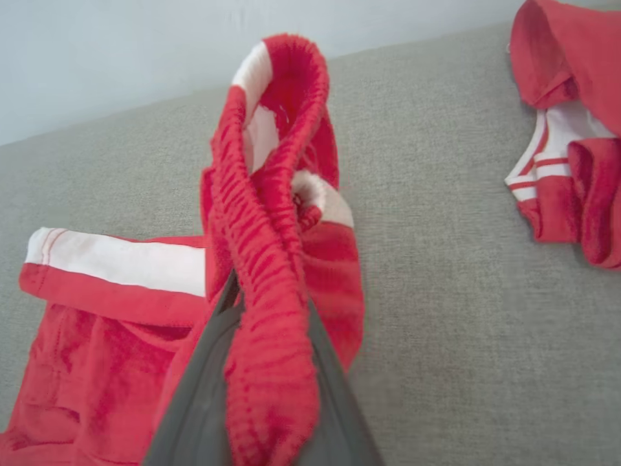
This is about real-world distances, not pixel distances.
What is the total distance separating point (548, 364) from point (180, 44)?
0.55 metres

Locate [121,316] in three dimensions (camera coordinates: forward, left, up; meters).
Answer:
(0.187, 0.121, -0.053)

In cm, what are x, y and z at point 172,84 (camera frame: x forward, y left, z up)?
(51.2, 22.5, 24.3)

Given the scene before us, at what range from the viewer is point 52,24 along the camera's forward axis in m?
0.44

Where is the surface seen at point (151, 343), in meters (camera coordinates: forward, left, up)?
(0.182, 0.098, -0.068)

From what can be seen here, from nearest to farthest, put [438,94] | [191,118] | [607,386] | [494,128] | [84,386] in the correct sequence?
[607,386] → [84,386] → [494,128] → [438,94] → [191,118]

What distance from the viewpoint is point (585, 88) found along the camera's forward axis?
18.8 centimetres

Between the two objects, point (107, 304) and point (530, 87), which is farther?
point (530, 87)

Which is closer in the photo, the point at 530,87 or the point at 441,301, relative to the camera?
the point at 441,301

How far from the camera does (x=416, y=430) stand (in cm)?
14.5

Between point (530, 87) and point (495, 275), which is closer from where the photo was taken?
point (495, 275)

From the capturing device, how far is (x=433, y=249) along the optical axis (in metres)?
0.19

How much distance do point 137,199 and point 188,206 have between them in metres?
0.06

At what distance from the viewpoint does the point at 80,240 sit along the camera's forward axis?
0.21 meters

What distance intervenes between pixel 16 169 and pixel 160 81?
25.4 cm

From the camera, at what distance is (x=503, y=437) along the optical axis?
0.14 metres

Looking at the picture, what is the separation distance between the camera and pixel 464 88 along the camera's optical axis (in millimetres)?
253

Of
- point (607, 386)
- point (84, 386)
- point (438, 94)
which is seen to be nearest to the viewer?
point (607, 386)

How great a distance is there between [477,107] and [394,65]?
0.293ft

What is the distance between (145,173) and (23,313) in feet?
0.51

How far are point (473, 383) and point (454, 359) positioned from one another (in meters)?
0.01

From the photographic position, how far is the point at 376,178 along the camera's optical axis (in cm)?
22.0

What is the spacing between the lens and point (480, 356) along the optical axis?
0.509 ft
